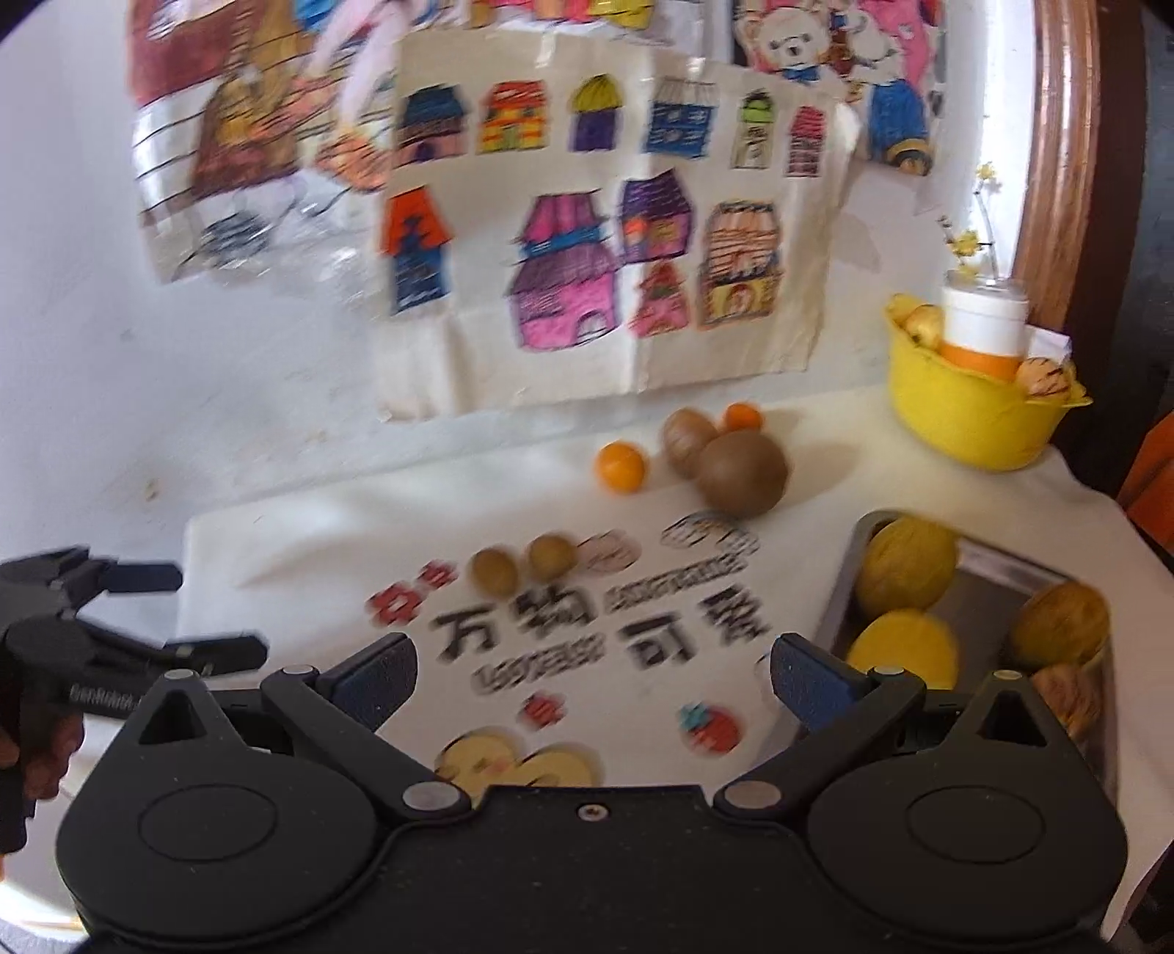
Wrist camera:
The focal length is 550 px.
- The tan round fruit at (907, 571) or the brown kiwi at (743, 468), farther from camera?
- The brown kiwi.
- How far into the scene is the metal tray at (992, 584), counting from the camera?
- 29.7 centimetres.
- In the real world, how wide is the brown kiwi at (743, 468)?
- 5.9 centimetres.
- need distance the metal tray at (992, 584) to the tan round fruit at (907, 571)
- 11.0 centimetres.
